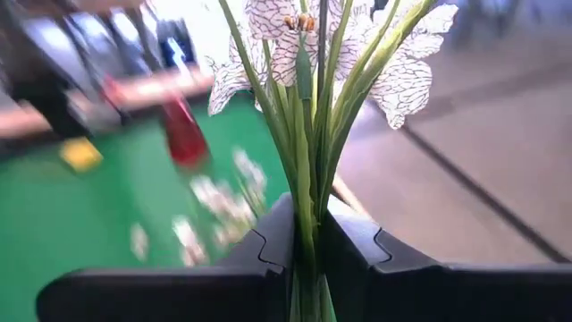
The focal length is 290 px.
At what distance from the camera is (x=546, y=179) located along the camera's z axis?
1531 mm

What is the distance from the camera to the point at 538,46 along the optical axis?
2.682 m

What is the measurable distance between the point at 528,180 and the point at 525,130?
1.599 feet

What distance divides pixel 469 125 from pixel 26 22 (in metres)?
2.171

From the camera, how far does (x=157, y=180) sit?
48.0 cm

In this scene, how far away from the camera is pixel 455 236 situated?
51.53 inches

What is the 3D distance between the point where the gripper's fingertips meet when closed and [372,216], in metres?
1.395

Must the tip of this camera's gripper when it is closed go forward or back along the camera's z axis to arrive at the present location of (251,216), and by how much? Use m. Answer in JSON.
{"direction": "forward", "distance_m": 0.279}

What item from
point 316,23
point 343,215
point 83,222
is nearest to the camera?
point 343,215

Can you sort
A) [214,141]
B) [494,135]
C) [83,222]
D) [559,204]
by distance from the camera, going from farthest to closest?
1. [494,135]
2. [559,204]
3. [214,141]
4. [83,222]

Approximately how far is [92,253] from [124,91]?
0.438m

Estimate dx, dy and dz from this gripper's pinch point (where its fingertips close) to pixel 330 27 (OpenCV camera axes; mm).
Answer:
(8, -71, 7)

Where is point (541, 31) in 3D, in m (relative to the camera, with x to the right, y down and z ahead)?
(2.620, -1.288, 2.928)

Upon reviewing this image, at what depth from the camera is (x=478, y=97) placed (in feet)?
6.997

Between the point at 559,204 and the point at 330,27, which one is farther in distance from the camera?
the point at 559,204

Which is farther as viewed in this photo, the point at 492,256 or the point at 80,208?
the point at 492,256

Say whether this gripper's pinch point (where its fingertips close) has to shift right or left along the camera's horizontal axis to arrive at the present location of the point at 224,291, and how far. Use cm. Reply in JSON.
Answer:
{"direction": "left", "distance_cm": 1.7}

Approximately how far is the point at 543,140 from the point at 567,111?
0.454 metres

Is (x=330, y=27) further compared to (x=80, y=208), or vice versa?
(x=80, y=208)

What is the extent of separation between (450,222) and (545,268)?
5.111ft

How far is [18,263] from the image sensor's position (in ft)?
1.234

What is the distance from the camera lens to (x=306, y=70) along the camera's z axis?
0.115 m

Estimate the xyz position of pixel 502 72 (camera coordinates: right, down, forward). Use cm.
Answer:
(182.0, -71.8, 238.9)

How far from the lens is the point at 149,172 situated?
49.5cm

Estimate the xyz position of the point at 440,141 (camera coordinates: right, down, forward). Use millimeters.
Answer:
(969, -102, 1794)

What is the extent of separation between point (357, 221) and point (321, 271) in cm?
3.1

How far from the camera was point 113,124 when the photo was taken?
1.921 ft
